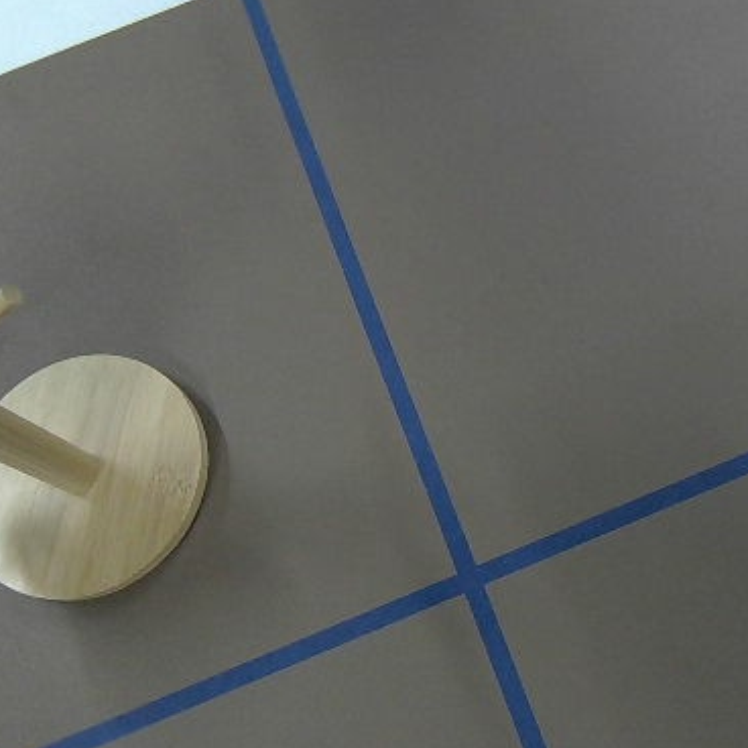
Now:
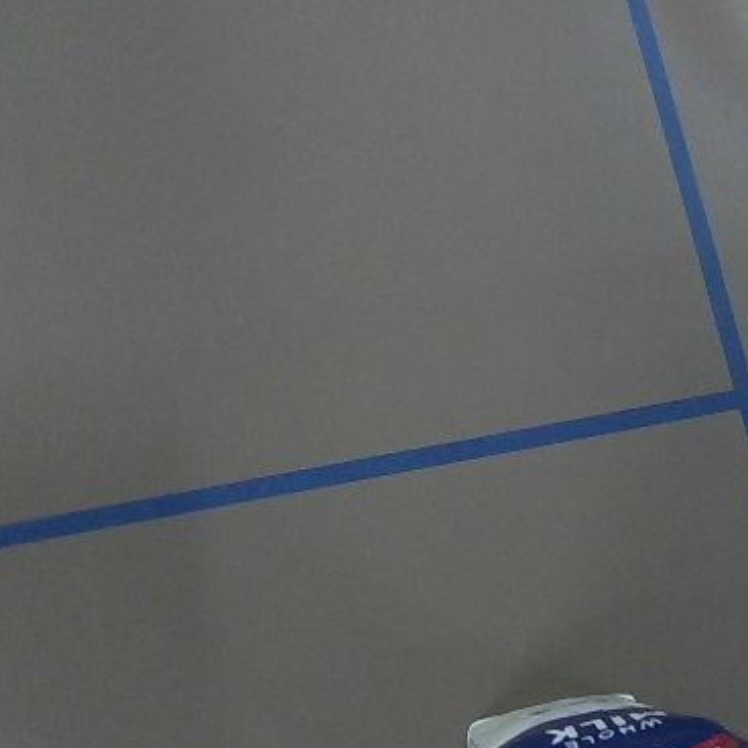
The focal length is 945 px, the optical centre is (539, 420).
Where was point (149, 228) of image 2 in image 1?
[616, 249]
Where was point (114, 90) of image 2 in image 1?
[548, 143]
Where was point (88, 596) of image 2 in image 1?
[671, 568]
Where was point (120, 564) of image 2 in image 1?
[689, 535]
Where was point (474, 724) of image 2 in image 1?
out of view
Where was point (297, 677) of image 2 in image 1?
out of view
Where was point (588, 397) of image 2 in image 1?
out of view
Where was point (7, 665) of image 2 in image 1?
[623, 640]
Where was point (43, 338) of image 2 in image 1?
[560, 361]
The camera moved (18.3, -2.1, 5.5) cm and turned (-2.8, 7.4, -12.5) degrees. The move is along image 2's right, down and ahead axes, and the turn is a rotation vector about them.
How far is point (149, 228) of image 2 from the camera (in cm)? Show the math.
In image 1: (616, 249)
Lens distortion: small
Corrected for the turn = (616, 249) rotated by (2.8, -7.4, 12.5) degrees = (535, 210)
Shift in x = 535 − 149 = 386 px
Pixels from centre = 535 − 539 = -4 px
Depth = (focal length × move right − pixels from centre × move ahead) / shift = (945 × 18.3 − (-4) × 5.5) / 386 = (17293.5 − (-22)) / 386 = 17315.5 / 386 = 44.9 cm
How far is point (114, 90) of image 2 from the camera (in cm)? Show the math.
In image 1: (548, 143)
Lens distortion: small
Corrected for the turn = (548, 143) rotated by (2.8, -7.4, 12.5) degrees = (492, 87)
Shift in x = 492 − 114 = 378 px
Pixels from centre = 492 − 539 = -47 px
Depth = (focal length × move right − pixels from centre × move ahead) / shift = (945 × 18.3 − (-47) × 5.5) / 378 = (17293.5 − (-258.5)) / 378 = 17552 / 378 = 46.4 cm
